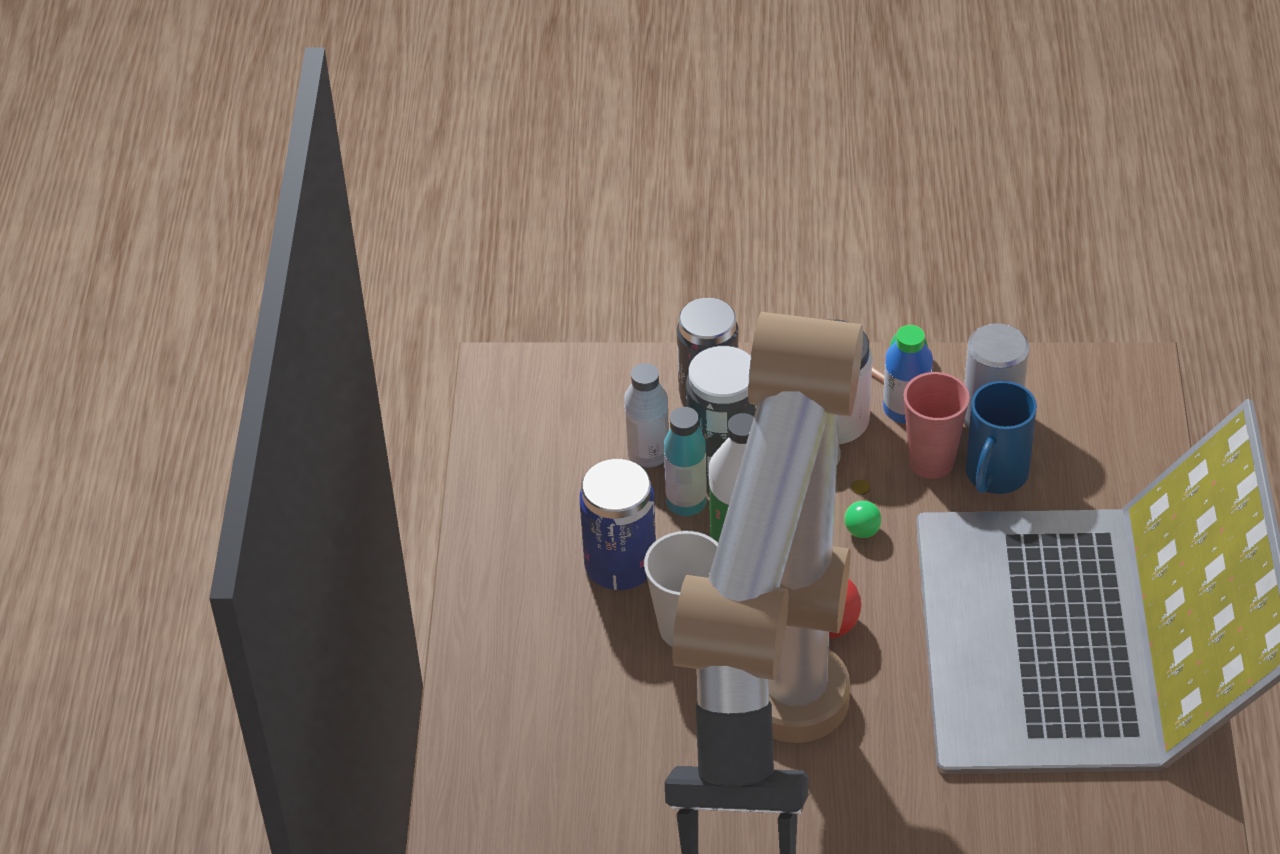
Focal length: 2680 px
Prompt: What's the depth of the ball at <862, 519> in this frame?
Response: Roughly 9.3 feet

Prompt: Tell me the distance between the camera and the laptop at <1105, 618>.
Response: Roughly 9.1 feet

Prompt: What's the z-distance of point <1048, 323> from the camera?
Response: Roughly 13.2 feet

